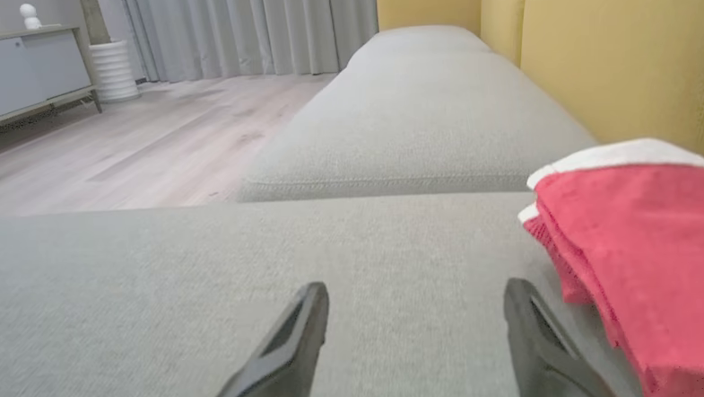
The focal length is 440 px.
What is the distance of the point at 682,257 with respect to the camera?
185 millimetres

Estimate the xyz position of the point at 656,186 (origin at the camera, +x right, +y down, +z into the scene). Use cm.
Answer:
(16.6, -0.8, 22.5)

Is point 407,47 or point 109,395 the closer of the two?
point 109,395

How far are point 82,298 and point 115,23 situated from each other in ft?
12.721

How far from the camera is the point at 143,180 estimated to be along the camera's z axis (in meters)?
1.738

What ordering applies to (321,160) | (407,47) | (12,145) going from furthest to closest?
(12,145), (407,47), (321,160)

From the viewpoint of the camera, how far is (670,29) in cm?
52.5

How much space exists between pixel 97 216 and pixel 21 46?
2.524 m

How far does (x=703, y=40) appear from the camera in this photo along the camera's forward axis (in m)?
0.466

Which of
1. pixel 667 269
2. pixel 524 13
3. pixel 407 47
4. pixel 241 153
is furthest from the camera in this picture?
pixel 241 153

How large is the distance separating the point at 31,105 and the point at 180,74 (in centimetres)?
153.7

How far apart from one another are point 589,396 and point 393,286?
0.211m

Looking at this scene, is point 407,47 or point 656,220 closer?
point 656,220

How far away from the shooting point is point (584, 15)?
851 millimetres

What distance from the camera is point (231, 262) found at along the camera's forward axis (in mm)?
326

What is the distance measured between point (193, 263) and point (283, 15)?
142.43 inches

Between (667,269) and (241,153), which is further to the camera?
(241,153)

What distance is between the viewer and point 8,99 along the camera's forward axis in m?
2.372

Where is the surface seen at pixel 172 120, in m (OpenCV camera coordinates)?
(-0.955, -0.406, 2.601)

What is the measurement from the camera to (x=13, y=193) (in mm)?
1764

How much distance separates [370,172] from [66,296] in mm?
379

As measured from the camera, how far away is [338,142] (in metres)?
0.678

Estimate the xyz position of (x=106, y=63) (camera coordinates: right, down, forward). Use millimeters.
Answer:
(-1548, -842, 3140)
